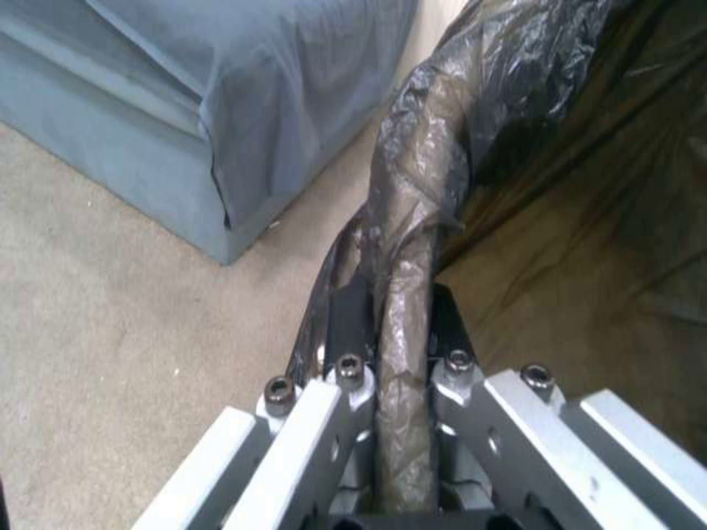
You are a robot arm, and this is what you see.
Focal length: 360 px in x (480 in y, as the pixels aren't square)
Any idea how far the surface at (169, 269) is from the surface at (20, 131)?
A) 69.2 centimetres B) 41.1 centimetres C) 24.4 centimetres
B

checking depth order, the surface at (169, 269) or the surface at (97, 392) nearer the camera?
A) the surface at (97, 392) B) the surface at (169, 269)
A

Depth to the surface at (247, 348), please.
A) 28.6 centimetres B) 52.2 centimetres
B

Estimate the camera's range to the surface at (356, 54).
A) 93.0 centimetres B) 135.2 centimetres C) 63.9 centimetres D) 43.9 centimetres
C

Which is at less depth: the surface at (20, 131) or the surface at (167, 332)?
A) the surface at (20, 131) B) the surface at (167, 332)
B

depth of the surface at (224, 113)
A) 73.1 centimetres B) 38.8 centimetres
B

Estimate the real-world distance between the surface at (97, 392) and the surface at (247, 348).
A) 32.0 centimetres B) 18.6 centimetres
B

